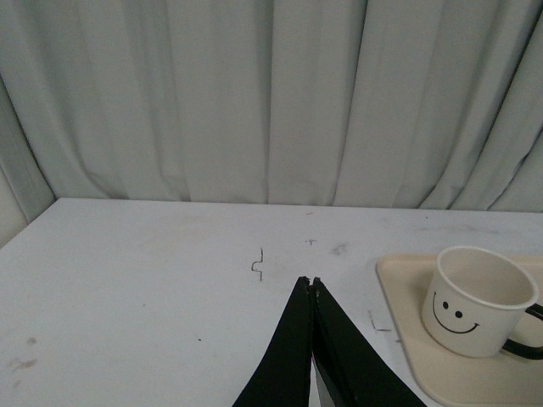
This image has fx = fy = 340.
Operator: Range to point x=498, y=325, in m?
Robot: 0.316 m.
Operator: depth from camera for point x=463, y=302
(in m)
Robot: 0.319 m.
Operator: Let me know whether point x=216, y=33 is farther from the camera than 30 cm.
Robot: Yep.
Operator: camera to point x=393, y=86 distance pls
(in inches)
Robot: 18.3 in.
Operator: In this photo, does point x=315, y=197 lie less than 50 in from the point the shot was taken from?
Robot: Yep.
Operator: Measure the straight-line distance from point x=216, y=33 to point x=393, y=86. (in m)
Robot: 0.248 m.
